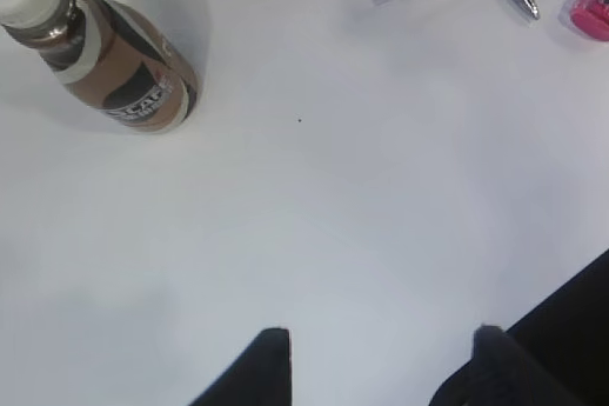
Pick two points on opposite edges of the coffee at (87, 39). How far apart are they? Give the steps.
Real size ≈ 4.8 cm
Edges: (62, 83), (111, 0)
Size in the image = √((111 - 62)² + (83 - 0)²) = 96 px
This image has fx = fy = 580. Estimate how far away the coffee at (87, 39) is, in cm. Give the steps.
Distance = focal length × real size / size in the image = 580 × 4.8 / 96 = 29.0 cm
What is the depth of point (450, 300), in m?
0.380
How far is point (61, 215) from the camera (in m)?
0.385
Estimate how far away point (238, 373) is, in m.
0.096
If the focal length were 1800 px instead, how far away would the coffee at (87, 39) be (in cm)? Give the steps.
Distance = focal length × real size / size in the image = 1800 × 4.8 / 96 = 90.0 cm
